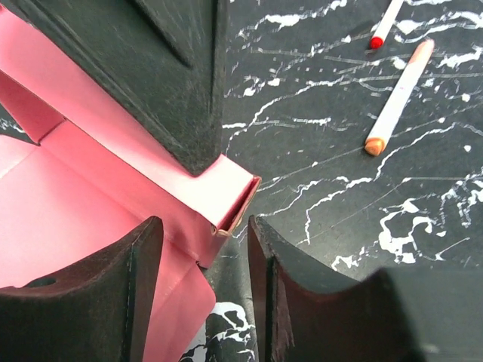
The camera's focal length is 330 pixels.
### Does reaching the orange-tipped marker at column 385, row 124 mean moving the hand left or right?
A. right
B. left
A.

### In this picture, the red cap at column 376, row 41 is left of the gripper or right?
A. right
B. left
A.

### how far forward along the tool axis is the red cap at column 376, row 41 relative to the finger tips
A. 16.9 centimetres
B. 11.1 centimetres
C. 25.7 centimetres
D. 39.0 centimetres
A.

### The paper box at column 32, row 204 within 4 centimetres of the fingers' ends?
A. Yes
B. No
B.

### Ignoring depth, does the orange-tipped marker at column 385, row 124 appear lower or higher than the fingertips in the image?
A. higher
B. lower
A.

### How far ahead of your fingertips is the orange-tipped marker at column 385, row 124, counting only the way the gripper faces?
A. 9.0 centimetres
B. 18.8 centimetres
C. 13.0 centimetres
A.

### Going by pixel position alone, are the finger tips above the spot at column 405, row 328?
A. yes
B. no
A.

